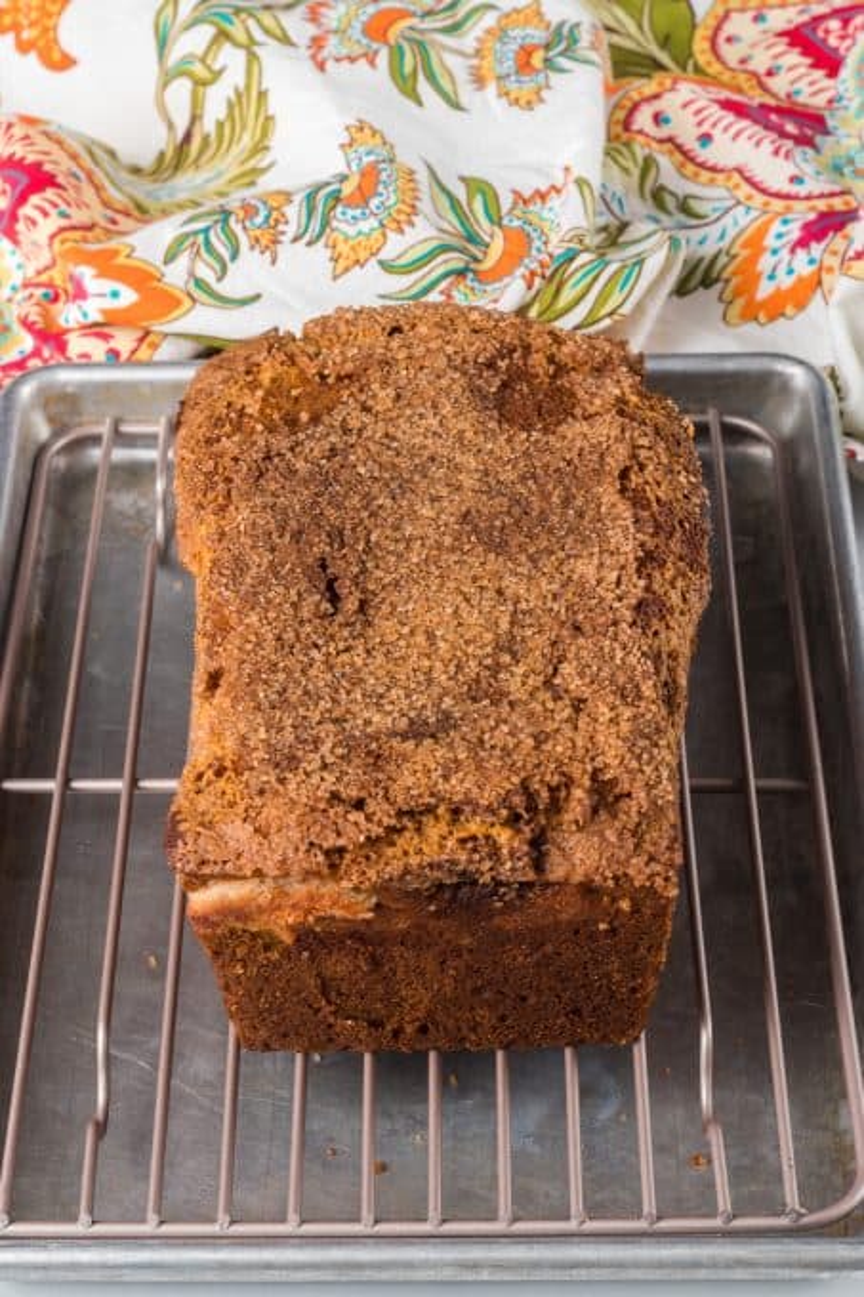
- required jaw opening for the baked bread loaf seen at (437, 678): 11.9 centimetres
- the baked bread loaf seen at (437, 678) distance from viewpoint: 57.7 centimetres
